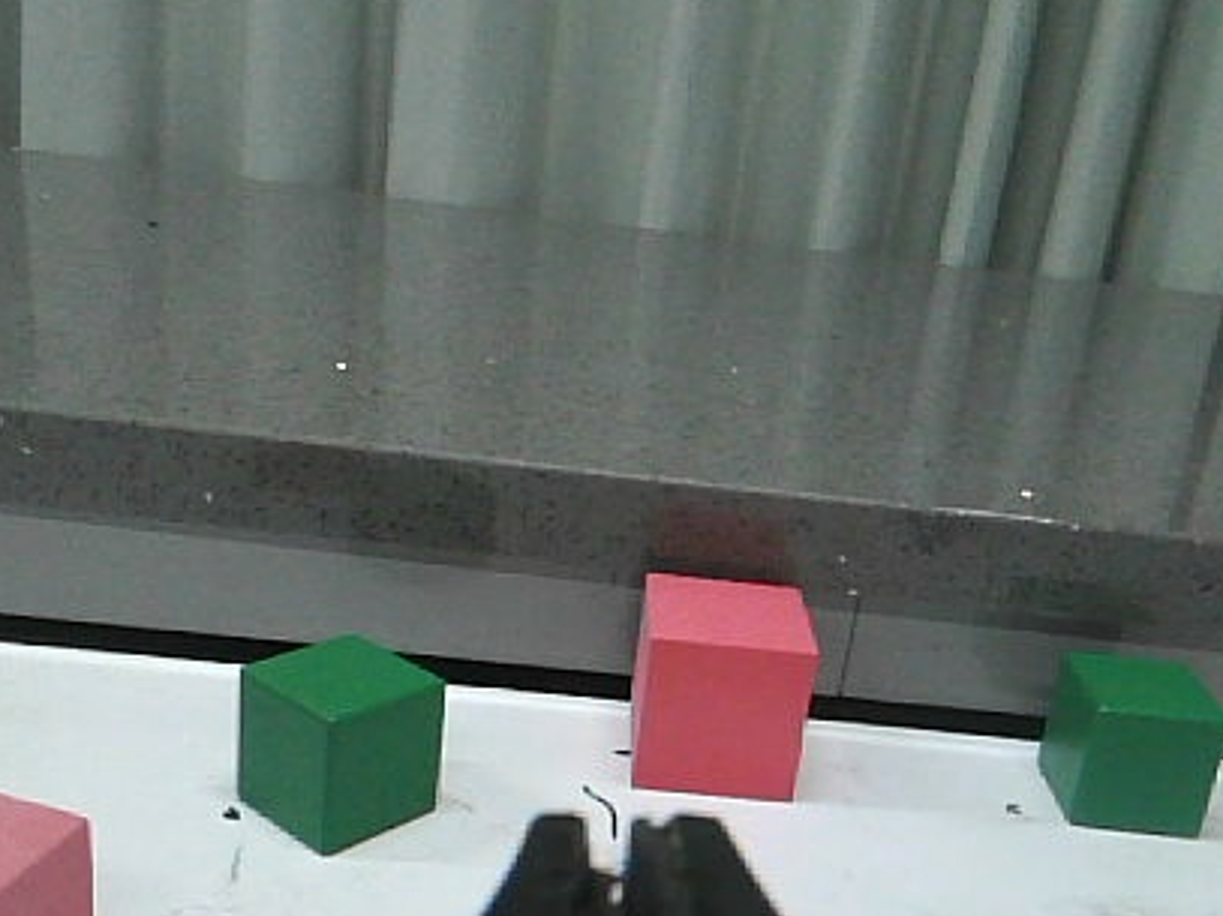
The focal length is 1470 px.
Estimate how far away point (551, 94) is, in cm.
113.6
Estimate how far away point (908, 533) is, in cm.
56.2
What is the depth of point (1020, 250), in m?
1.18
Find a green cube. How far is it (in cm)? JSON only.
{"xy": [344, 719], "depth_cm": 44.9}
